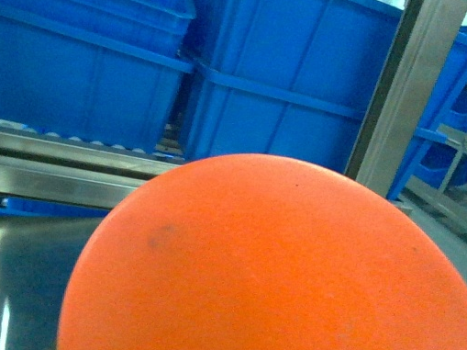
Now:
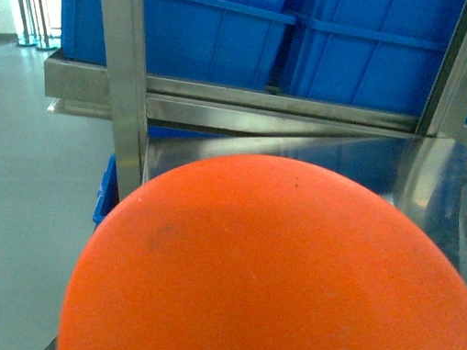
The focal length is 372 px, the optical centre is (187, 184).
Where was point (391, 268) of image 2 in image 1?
on the gripper
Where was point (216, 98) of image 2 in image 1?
[83, 163]
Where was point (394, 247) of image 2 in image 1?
on the gripper
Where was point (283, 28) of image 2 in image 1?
[176, 76]
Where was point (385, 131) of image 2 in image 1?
hidden
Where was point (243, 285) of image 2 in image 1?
moved
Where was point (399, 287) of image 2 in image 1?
on the gripper
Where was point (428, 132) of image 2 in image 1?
hidden
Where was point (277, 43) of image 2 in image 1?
[170, 95]
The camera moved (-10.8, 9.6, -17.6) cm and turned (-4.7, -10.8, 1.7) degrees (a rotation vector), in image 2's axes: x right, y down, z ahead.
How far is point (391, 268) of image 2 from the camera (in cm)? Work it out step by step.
Match in image 1: it moves with the camera, so can't triangulate
Estimated depth ≈ 7.0 cm
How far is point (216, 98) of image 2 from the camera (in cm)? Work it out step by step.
Match in image 1: (83, 163)
Lens distortion: small
Corrected for the turn = (83, 163) rotated by (4.7, 10.8, -1.7) degrees = (154, 135)
Shift in x = 154 - 216 = -62 px
Pixels from centre = 154 - 187 = -33 px
Depth = (focal length × move right - pixels from centre × move ahead) / shift = (372 × (-10.8) - (-33) × (-17.6)) / (-62) = (-4017.6 - 580.8) / (-62) = -4598.4 / (-62) = 74.2 cm
